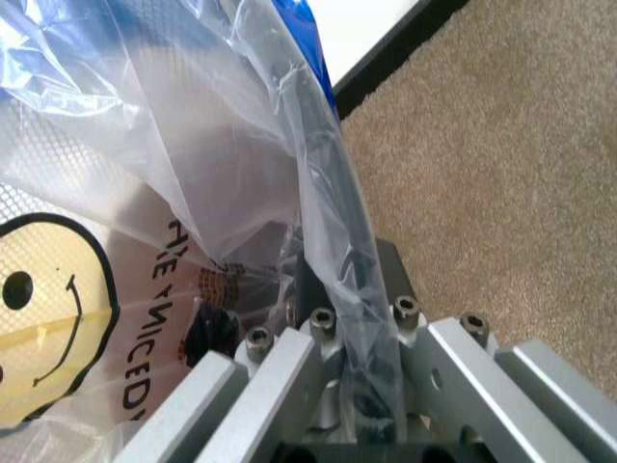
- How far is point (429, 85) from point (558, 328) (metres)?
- about 0.259 metres
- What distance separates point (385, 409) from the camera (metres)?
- about 0.089 metres
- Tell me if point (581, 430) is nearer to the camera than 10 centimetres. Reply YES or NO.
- YES
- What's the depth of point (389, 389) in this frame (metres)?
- about 0.089 metres
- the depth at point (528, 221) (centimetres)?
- about 33.0 centimetres
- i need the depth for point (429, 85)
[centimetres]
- about 41.7 centimetres
